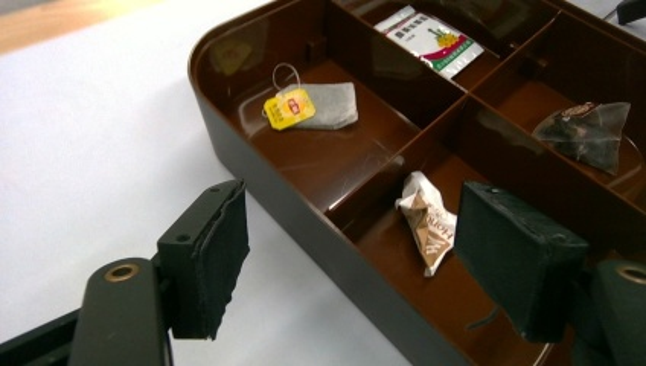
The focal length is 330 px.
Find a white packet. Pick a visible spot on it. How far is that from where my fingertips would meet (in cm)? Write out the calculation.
Where the fingertips would meet: pixel (351, 205), depth ≈ 11.4 cm
White packet: pixel (431, 220), depth ≈ 19.4 cm
Forward = object depth − fingertip depth = 19.4 − 11.4 = 8.0 cm
Right of the fingertips ≈ 5.4 cm
Down from the fingertips ≈ 1.4 cm
Distance = √(forward² + right² + down²) = √(8.0² + 5.4² + 1.4²) = 9.8 cm
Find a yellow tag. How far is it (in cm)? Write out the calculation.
Position in the image: (290, 110)
Edge pixels: (269, 117), (309, 99)
Apparent span = √((309 − 269)² + (117 − 99)²) = 44 px
Actual span ≈ 3.2 cm
Distance from the camera = focal length × actual span ÷ apparent span = 330 × 3.2 ÷ 44 = 24.0 cm
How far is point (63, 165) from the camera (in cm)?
20.8
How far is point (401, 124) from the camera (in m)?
0.244
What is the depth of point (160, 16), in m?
0.285
